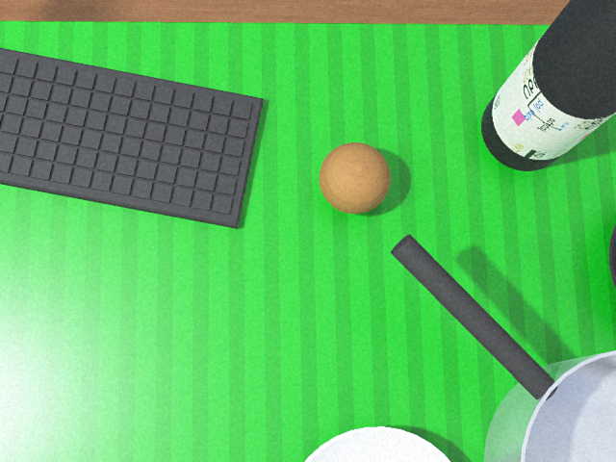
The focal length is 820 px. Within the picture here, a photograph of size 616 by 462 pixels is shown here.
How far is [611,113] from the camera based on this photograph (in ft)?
2.149

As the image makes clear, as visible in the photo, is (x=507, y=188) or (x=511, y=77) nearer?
(x=511, y=77)

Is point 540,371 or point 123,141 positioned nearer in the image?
point 540,371

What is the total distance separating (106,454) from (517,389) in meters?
0.376

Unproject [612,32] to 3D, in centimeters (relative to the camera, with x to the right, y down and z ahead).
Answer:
(20.9, -13.6, 56.3)

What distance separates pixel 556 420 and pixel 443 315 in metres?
0.141

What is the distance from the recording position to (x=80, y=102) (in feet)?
2.559

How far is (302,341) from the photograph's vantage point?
765mm

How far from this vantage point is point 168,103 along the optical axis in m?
0.785

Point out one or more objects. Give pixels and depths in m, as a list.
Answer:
- keyboard [125,139]: 0.776 m
- ball [354,178]: 0.732 m

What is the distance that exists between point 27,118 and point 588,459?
0.613 metres

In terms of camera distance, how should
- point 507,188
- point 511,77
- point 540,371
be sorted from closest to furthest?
point 540,371 → point 511,77 → point 507,188

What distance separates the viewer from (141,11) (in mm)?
1644

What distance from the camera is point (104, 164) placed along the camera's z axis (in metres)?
0.770

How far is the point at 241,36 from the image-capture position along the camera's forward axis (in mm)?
822

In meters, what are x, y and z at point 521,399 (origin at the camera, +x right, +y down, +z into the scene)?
(0.184, 0.146, 0.707)

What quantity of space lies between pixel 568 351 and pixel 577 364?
0.122 meters

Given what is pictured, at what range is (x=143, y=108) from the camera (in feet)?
2.568
